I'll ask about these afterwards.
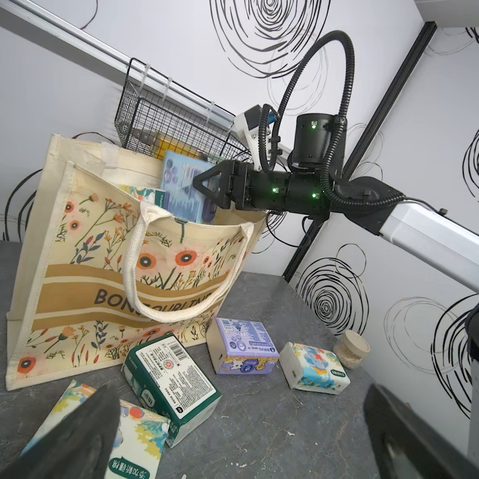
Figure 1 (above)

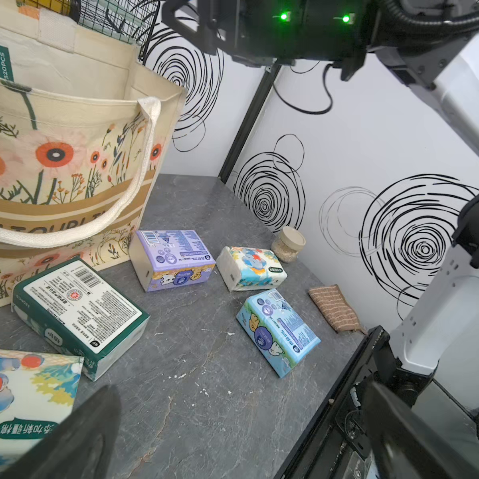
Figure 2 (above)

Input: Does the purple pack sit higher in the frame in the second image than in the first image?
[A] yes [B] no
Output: [A] yes
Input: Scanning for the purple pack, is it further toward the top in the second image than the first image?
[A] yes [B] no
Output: [A] yes
